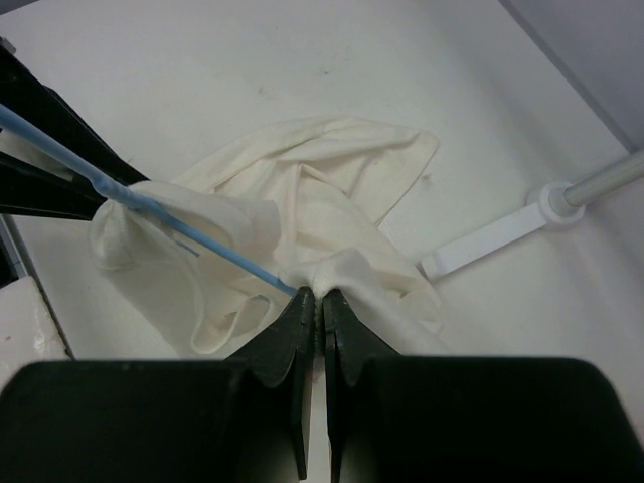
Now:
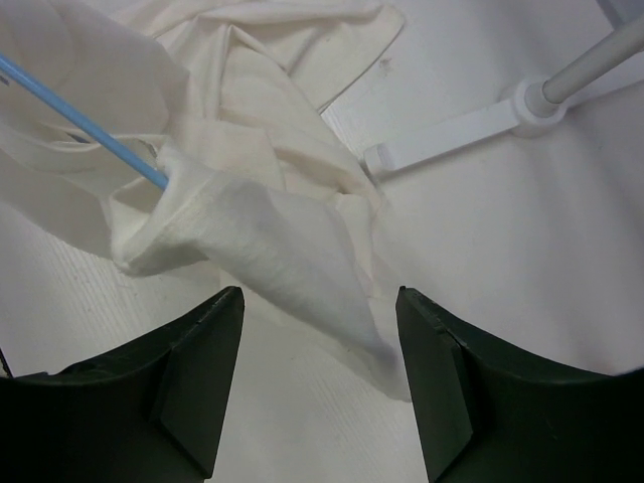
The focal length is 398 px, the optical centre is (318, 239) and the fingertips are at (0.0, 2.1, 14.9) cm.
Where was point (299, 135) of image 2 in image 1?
[363, 248]
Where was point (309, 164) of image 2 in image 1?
[374, 272]
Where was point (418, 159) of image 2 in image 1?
[466, 261]
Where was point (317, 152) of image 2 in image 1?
[381, 262]
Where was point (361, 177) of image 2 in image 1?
[422, 282]
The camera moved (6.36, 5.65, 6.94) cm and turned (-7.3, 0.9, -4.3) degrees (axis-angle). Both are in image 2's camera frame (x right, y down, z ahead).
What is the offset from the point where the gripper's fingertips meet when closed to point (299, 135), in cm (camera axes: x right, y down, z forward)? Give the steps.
Match in image 1: (363, 248)
Lens distortion: small
Corrected for the turn = (363, 248) rotated by (7.3, -0.9, 4.3) degrees = (358, 200)
Parallax in y = 200 - 135 = 65 px
Pixels from centre = 200 - 239 = -39 px
Depth = (focal length × move down - pixels from centre × move ahead) / parallax = (398 × 5.65 - (-39) × 6.94) / 65 = (2248.7 - (-270.66)) / 65 = 2519.36 / 65 = 38.8 cm
Right of the camera = (x - centre x) × depth / focal length = (299 - 318) × 38.8 / 398 = -1.9 cm
Down from the camera = (y - centre y) × depth / focal length = (135 - 239) × 38.8 / 398 = -10.1 cm
From the fingertips = (right, down, depth) - fingertips = (-1.9, -10.1, 38.8) - (0.0, 2.1, 14.9) = (-1.9, -12.2, 23.9) cm
Would the fingertips close on that exact spot? no
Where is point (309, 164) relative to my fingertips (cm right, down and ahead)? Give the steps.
Match in image 1: (374, 272)
Lens distortion: small
Corrected for the turn = (374, 272) rotated by (7.3, -0.9, 4.3) degrees = (367, 225)
Parallax in y = 225 - 164 = 61 px
Pixels from centre = 225 - 239 = -14 px
Depth = (focal length × move down - pixels from centre × move ahead) / parallax = (398 × 5.65 - (-14) × 6.94) / 61 = (2248.7 - (-97.16)) / 61 = 2345.86 / 61 = 38.5 cm
Right of the camera = (x - centre x) × depth / focal length = (309 - 318) × 38.5 / 398 = -0.9 cm
Down from the camera = (y - centre y) × depth / focal length = (164 - 239) × 38.5 / 398 = -7.3 cm
From the fingertips = (right, down, depth) - fingertips = (-0.9, -7.3, 38.5) - (0.0, 2.1, 14.9) = (-0.9, -9.4, 23.6) cm
Would the fingertips close on that exact spot? no
